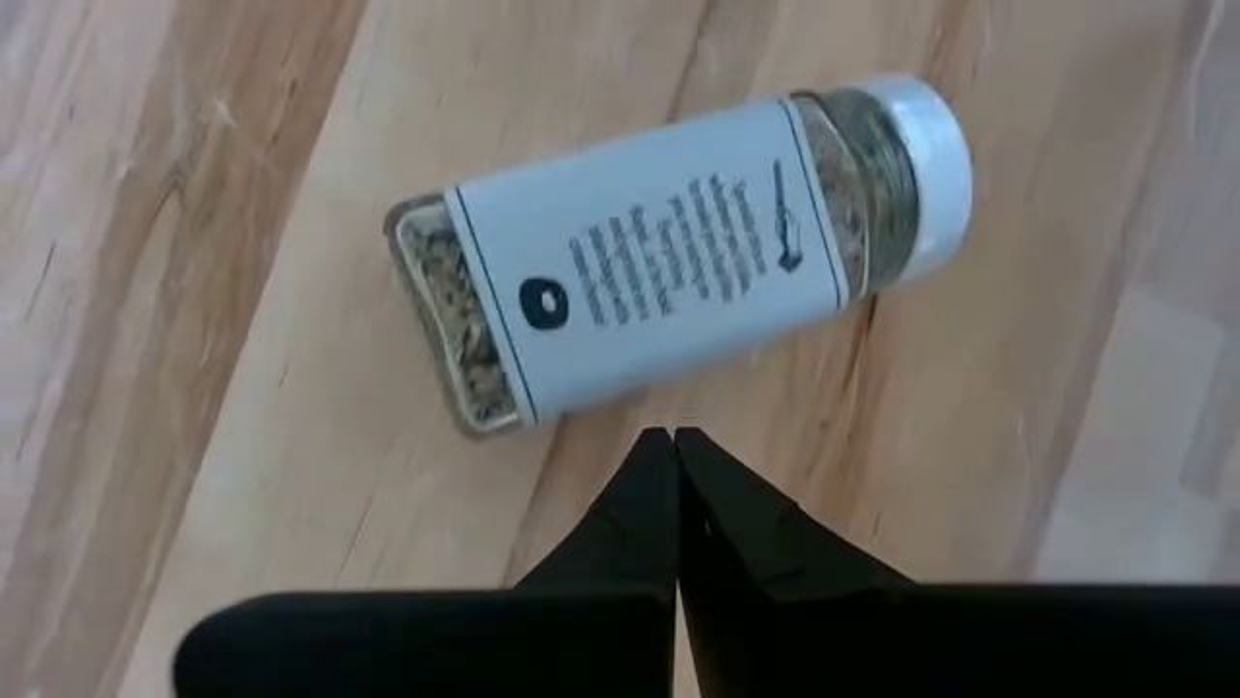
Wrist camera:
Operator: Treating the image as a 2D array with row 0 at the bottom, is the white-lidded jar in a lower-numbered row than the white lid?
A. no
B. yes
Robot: B.
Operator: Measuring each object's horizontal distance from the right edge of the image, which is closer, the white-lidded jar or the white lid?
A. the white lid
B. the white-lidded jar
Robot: A.
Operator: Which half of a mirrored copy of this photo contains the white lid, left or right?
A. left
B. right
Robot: A.
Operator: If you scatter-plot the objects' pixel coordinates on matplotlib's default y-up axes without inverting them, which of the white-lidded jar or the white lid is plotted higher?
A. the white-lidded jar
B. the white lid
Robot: A.
